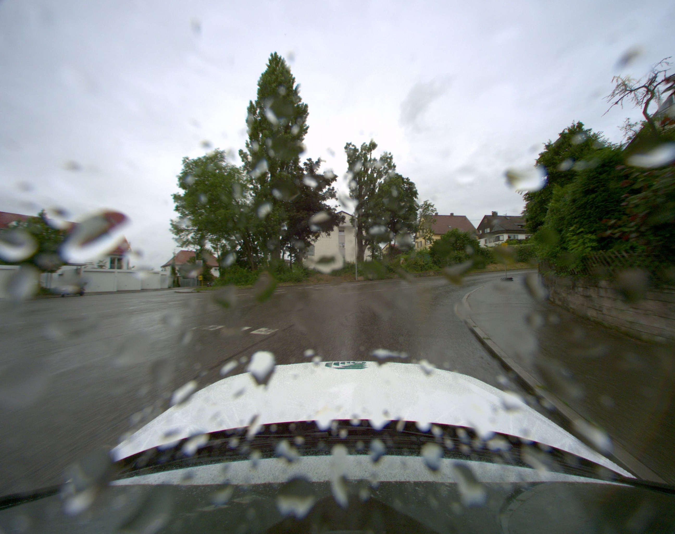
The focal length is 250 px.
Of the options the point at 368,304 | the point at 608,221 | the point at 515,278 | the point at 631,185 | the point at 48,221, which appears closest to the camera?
the point at 631,185

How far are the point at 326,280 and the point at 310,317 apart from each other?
17040mm

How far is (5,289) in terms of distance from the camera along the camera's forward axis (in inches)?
793

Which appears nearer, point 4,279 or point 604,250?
point 604,250

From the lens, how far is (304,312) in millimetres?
8358

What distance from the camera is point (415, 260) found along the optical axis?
1269 inches

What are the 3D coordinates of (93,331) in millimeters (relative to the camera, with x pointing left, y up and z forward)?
(5941, -1543, 6026)

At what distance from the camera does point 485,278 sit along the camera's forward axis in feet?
68.2

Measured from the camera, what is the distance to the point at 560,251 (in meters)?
8.07

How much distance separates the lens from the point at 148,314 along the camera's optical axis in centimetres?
827

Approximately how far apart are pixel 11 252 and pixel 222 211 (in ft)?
61.8

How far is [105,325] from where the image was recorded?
6.64 metres

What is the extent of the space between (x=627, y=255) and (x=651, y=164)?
207 cm

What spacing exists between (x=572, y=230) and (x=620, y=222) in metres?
3.34

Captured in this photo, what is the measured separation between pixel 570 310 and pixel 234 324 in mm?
9112

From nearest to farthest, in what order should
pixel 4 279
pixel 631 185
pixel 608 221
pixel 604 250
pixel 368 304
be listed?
pixel 631 185 < pixel 608 221 < pixel 604 250 < pixel 368 304 < pixel 4 279

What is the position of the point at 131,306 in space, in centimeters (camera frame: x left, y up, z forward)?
(879, -169, 1055)

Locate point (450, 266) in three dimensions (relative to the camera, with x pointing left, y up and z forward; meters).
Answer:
(-14.59, -0.19, 34.00)

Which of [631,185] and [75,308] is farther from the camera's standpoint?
[75,308]

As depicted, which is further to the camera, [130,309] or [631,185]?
[130,309]

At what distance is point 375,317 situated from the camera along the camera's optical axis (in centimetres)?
734

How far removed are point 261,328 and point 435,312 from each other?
5383mm

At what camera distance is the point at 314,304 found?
993 cm
